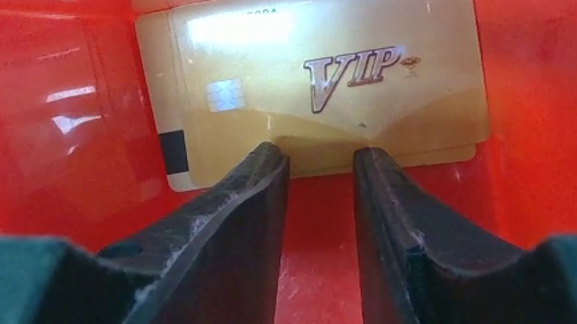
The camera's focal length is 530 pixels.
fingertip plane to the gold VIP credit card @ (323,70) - 1.5 cm
